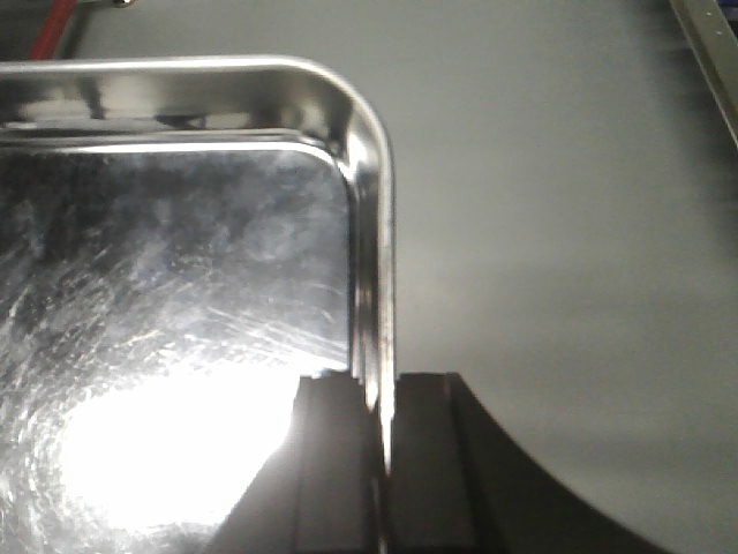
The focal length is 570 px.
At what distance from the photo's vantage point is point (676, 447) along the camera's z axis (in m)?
1.078

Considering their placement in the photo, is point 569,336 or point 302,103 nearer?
point 302,103

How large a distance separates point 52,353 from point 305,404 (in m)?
0.120

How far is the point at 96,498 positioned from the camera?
15.9 cm

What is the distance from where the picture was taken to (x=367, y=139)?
17.6 cm

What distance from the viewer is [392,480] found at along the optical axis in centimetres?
9.0

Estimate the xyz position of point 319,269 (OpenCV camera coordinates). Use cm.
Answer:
(-1.5, 0.4, 18.3)

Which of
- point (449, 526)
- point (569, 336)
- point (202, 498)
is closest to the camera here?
point (449, 526)

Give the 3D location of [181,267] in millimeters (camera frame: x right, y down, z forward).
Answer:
(-62, 3, 191)

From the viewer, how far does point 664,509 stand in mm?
1040

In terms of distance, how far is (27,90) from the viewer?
17.8 cm

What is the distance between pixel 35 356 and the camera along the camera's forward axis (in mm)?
182

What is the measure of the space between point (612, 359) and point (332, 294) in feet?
3.637

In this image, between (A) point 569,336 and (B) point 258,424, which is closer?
(B) point 258,424

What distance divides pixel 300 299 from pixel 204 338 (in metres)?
0.034

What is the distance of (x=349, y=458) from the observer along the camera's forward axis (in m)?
0.091

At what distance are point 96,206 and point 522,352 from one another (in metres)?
1.076

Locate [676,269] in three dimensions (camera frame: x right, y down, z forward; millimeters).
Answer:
(640, 24, 1196)

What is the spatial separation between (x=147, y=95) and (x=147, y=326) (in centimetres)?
7.4

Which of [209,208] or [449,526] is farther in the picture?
[209,208]

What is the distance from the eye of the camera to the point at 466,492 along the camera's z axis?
3.39 inches

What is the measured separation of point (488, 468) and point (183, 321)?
131 mm

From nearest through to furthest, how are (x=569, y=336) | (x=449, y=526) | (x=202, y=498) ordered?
(x=449, y=526)
(x=202, y=498)
(x=569, y=336)
